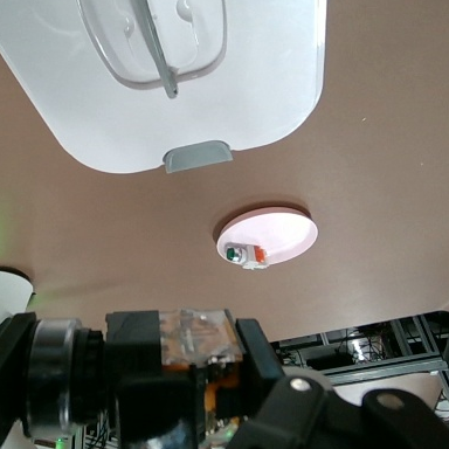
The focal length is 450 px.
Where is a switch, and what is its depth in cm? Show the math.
Pixel: (260, 255)
Endpoints: (226, 255), (266, 258)
Size in the image = √((266 − 226)² + (258 − 255)²) = 40 px
Physical size ≈ 8.0 cm
Depth = focal length × physical size ÷ size in the image = 450 × 8.0 ÷ 40 = 90.0 cm
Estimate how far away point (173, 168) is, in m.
0.431
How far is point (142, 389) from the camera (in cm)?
12.2
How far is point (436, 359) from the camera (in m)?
1.722
